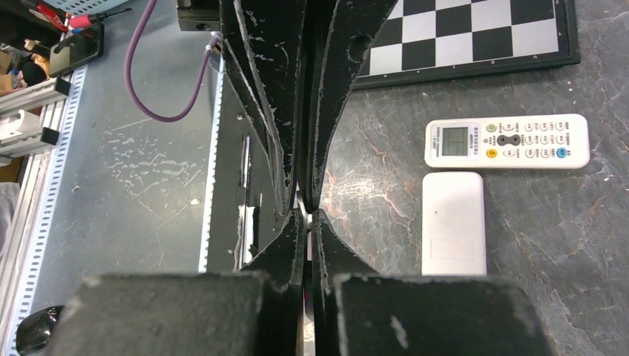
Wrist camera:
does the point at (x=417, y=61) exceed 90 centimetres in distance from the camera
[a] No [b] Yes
a
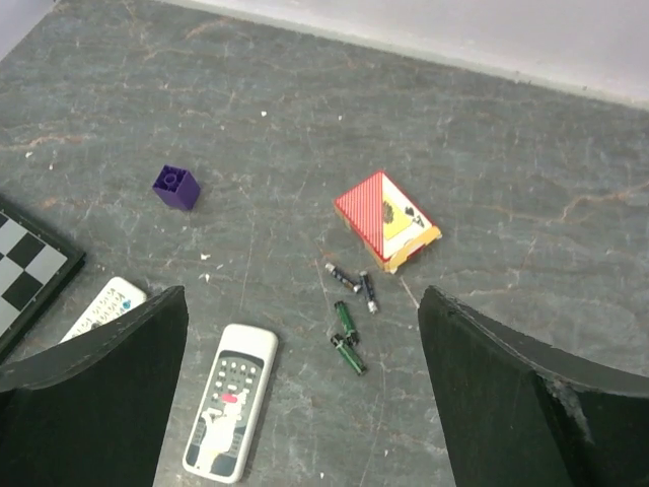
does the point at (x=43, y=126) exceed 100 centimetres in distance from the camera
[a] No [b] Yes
a
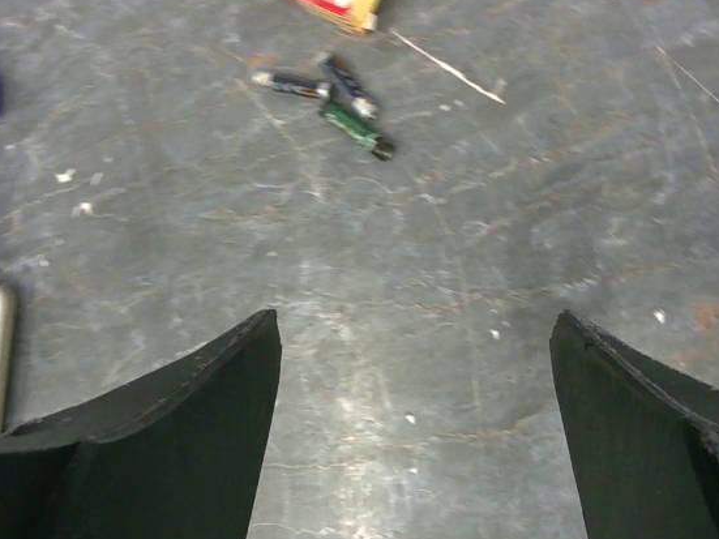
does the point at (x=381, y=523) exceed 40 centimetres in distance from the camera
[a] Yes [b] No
b
